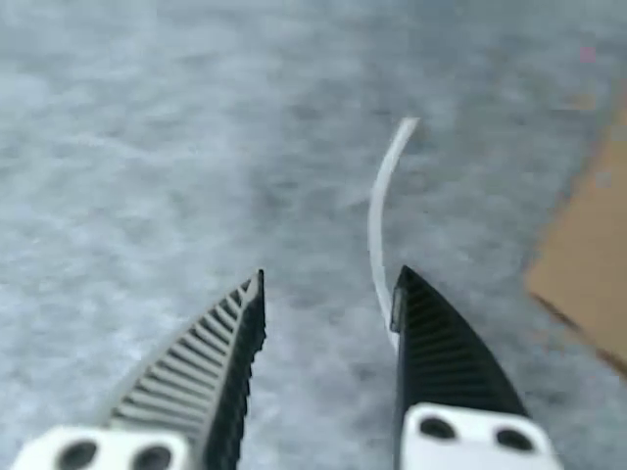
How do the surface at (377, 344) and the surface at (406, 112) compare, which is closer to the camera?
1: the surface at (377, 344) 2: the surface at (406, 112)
2

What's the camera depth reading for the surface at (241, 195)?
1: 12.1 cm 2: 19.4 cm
1

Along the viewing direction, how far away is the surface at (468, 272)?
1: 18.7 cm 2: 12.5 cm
2

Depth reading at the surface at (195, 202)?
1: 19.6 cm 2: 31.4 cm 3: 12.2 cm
3

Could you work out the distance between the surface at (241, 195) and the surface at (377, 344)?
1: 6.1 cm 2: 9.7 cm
1

